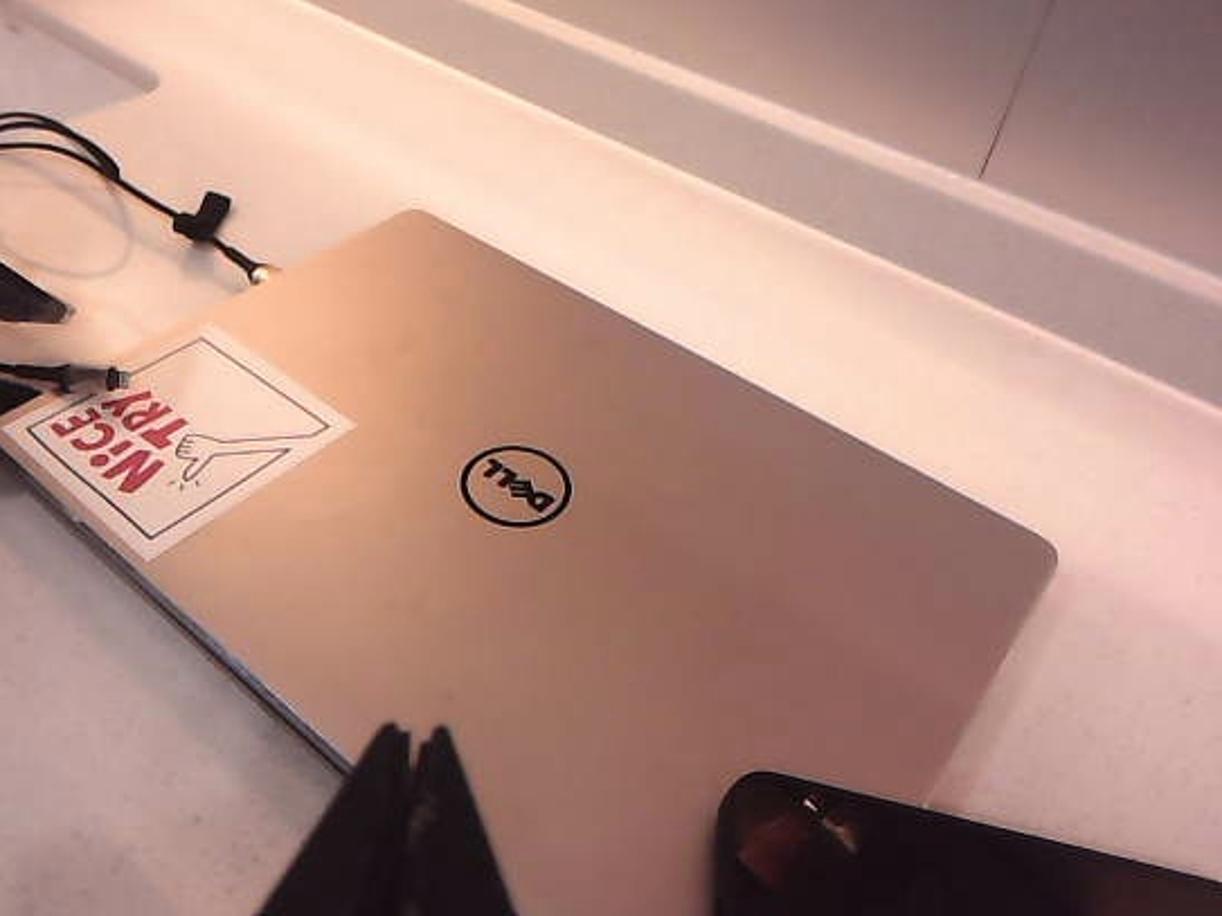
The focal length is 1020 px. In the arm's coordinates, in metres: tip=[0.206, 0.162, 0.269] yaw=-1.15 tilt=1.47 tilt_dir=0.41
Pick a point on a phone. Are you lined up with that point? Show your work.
Phone: at (908, 860)
Where the gripper would land if lowered straight down: below the picture
Offset right in the picture ~ 0.130 m
Offset up in the picture ~ 0.085 m
Picture right, in the arm's axes = (cos(yaw), sin(yaw)) = (cos(-1.15), sin(-1.15)) = (0.408, -0.913)
Picture up, in the arm's axes = (-sin(yaw), cos(yaw)) = (0.913, 0.408)
Move = offset right * picture right + offset up * picture up = 0.130 * (0.408, -0.913) + 0.085 * (0.913, 0.408) = (0.131, -0.084) m
Goal = tip + move = (0.206, 0.162) + (0.131, -0.084) = (0.337, 0.078) m
Length of the move = sqrt(0.131**2 + (-0.084)**2) = 0.156 m
Lined up (within 0.02 m)? 0.156 >= 0.02, so no
